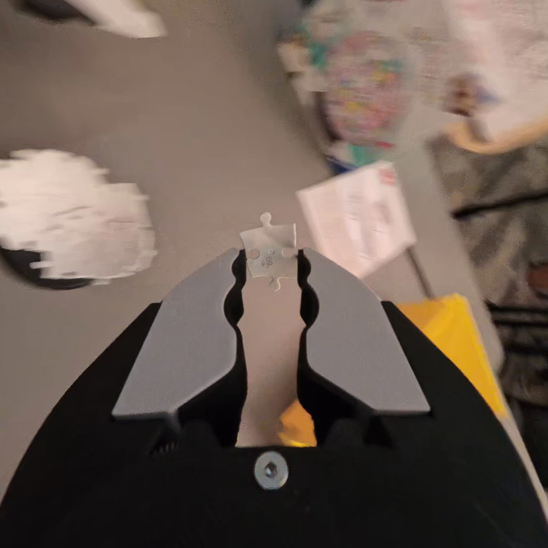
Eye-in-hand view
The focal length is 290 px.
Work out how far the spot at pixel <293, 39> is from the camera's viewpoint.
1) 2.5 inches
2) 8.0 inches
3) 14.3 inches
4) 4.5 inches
3) 14.3 inches
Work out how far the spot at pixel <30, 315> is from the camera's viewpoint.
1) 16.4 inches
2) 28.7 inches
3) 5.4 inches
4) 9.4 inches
4) 9.4 inches
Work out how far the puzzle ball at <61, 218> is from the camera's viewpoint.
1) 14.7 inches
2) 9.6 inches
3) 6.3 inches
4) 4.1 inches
2) 9.6 inches
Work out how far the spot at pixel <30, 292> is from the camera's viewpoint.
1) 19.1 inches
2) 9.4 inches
2) 9.4 inches
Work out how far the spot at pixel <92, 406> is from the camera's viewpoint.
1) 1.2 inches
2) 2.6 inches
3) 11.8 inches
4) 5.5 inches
2) 2.6 inches
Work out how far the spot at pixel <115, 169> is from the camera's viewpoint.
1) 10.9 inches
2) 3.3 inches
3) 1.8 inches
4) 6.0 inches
1) 10.9 inches
